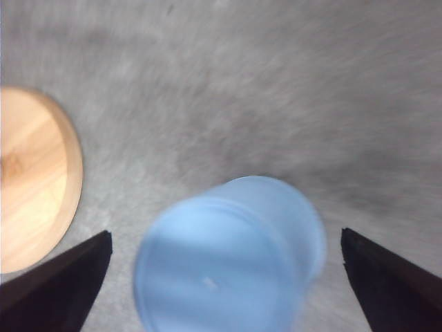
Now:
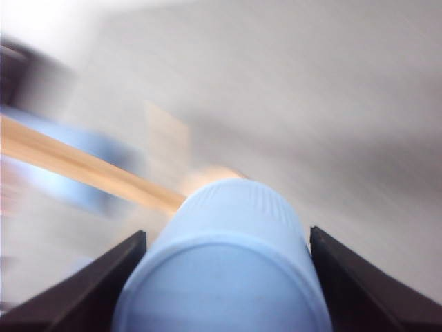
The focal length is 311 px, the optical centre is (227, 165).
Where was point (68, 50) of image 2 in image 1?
out of view
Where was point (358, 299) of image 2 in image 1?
on the gripper
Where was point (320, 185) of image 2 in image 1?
[186, 112]
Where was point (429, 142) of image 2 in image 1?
[353, 28]
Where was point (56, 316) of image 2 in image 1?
on the gripper
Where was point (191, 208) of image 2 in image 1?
moved
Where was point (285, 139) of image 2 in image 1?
[125, 33]
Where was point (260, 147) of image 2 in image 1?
[83, 50]
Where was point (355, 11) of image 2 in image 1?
out of view
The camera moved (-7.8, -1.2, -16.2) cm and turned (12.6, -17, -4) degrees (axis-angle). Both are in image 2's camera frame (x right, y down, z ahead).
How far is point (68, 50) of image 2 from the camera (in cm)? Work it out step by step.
Match in image 1: out of view, so can't triangulate
Depth ≈ 79.5 cm
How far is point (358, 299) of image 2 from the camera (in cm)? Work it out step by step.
Match in image 1: it moves with the camera, so can't triangulate
Depth ≈ 8.5 cm
